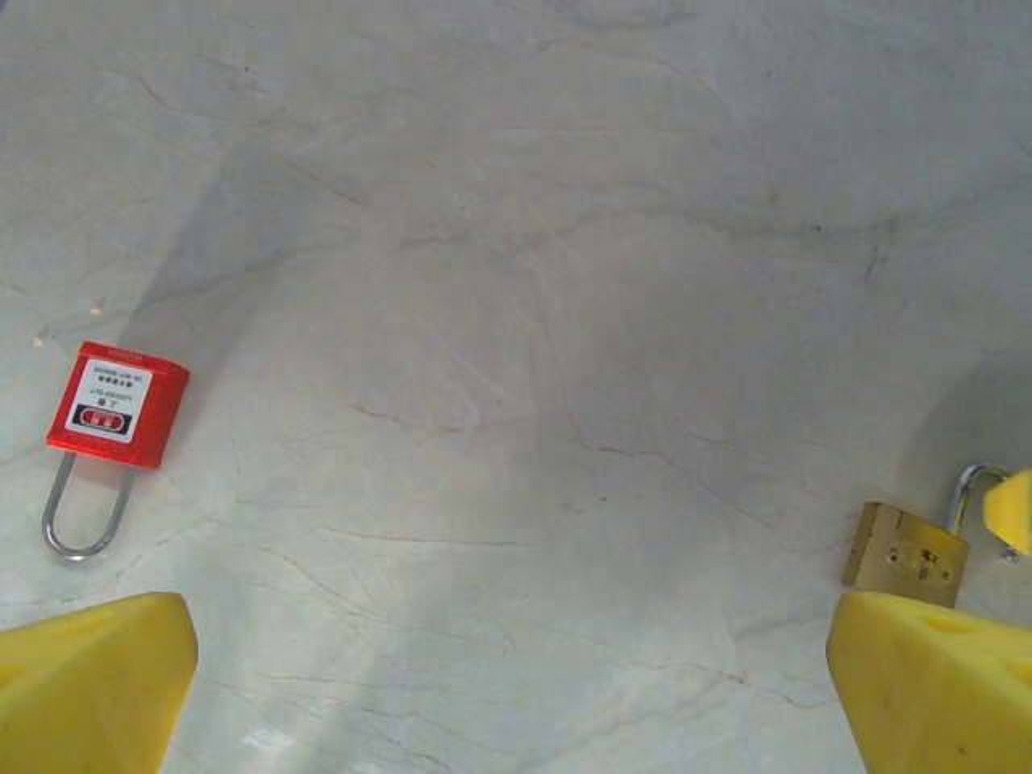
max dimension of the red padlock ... 9.1 cm
